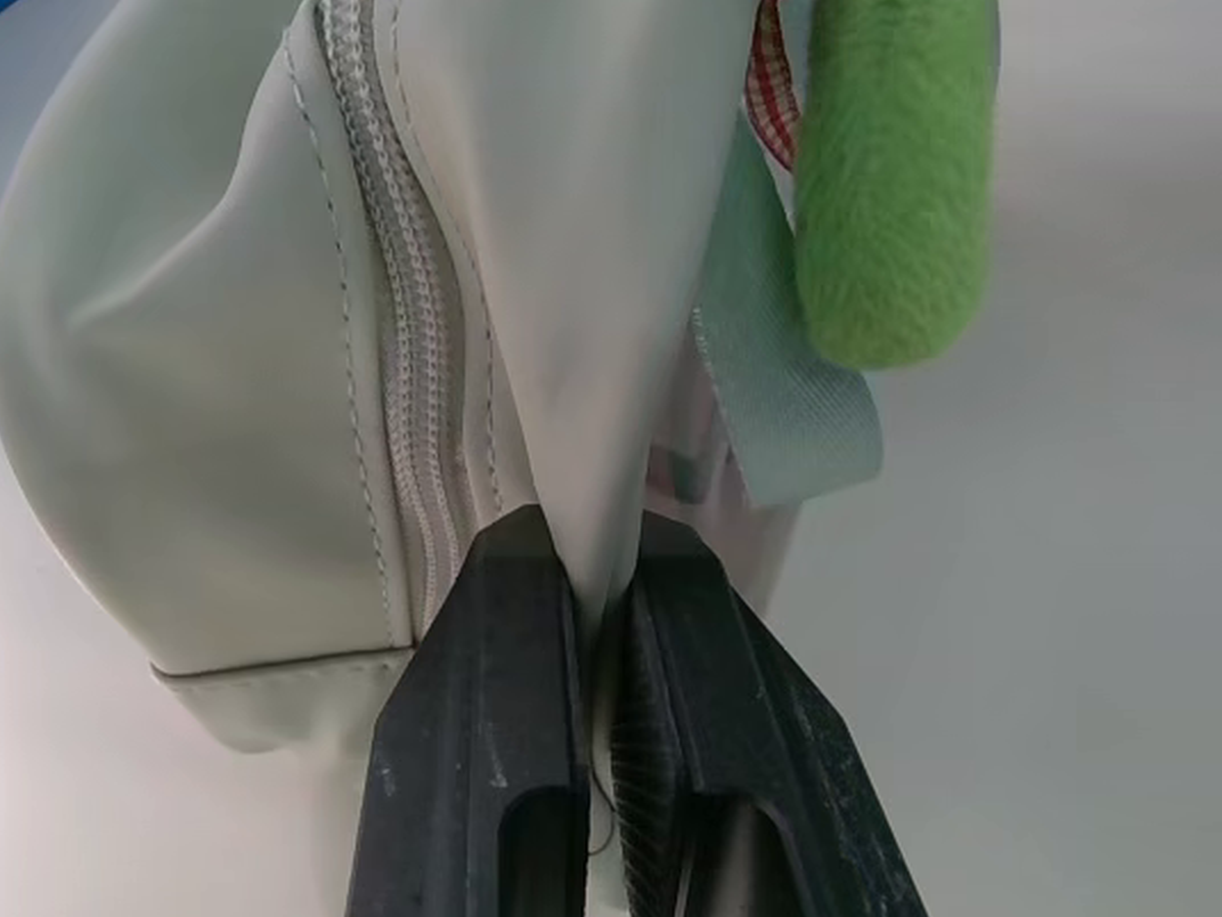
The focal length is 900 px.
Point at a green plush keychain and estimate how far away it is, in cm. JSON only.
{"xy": [899, 90], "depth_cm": 8.1}
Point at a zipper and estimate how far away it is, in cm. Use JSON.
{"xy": [418, 313], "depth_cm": 9.7}
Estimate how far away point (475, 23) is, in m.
0.08
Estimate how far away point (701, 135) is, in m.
0.07
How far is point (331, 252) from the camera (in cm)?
9.7
